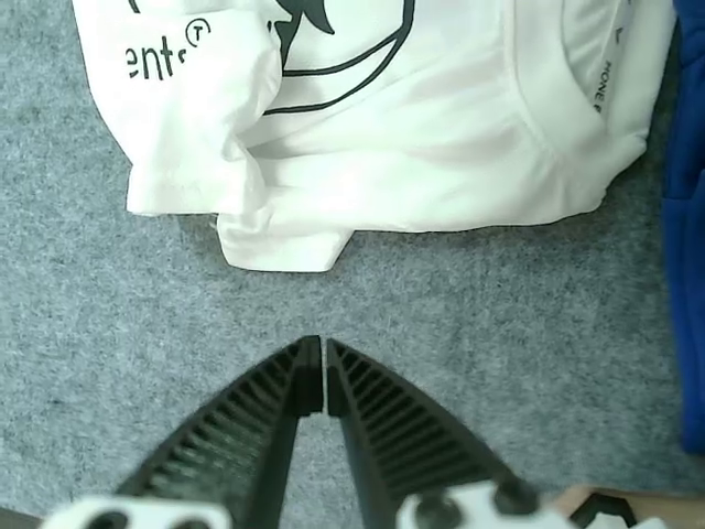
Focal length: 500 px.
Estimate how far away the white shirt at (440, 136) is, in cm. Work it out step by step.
Real size ≈ 23.3 cm
Edge pixels: (114, 136), (647, 136)
Size in pixels = 647 − 114 = 533 px
Distance from the camera = focal length × real size / size in pixels = 500 × 23.3 / 533 = 21.9 cm
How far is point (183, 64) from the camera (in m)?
0.201
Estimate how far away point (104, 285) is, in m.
0.264
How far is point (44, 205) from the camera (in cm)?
26.6
